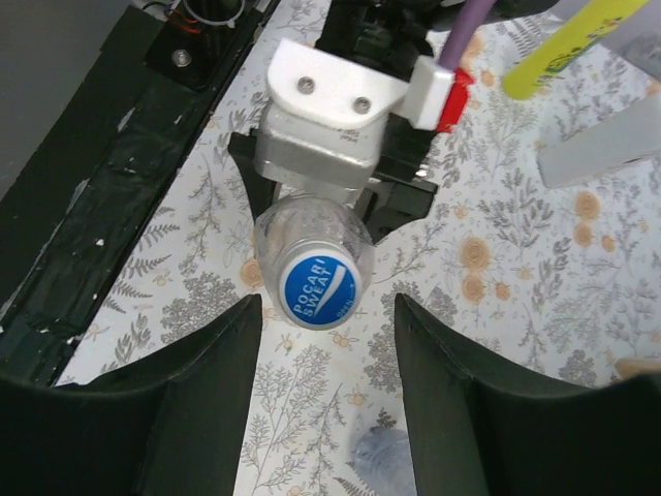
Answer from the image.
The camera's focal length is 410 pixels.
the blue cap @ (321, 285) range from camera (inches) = 5.3
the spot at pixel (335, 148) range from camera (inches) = 5.2
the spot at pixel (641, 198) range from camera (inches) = 21.4
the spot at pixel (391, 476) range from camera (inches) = 13.7
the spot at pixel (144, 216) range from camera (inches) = 16.0
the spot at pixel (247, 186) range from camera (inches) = 9.0
